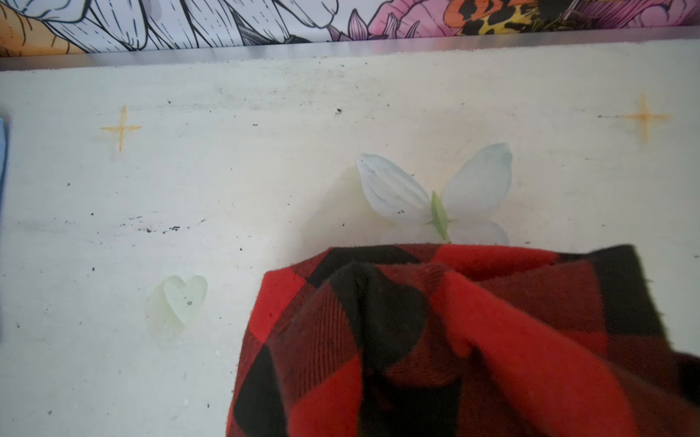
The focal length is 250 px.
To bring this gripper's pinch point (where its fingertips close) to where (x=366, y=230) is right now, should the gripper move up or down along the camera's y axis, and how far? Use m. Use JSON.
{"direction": "up", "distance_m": 0.050}

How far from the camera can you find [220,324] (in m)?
0.17

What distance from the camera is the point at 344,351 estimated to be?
6.6cm

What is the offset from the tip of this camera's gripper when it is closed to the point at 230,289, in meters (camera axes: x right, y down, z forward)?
(-0.079, -0.011, 0.080)

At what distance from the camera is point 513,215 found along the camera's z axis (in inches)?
6.40

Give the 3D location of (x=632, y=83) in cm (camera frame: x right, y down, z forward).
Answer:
(19.3, -9.3, 16.4)

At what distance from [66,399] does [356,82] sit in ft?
1.00

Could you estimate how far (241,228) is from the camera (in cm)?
17.8

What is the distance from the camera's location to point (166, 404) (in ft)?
0.56

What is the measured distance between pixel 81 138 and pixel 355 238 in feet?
0.77

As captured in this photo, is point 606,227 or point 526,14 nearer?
point 606,227

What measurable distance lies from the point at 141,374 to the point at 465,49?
32.0 centimetres

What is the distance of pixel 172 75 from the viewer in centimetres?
19.5

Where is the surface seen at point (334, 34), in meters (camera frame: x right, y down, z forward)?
(-0.008, -0.150, 0.201)

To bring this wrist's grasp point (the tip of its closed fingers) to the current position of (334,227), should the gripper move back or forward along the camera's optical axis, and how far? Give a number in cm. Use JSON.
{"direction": "forward", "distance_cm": 7.8}

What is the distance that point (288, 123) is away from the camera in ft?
0.60

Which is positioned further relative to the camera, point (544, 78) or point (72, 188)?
point (72, 188)

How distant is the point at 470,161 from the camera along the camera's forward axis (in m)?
0.17

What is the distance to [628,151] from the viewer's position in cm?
16.0

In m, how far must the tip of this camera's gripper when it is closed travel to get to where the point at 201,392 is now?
0.14

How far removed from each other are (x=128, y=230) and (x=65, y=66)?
0.16 m

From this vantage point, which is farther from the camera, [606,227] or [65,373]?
[65,373]

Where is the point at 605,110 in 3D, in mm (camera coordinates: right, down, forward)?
(175, -75, 164)

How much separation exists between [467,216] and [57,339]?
12.22 inches
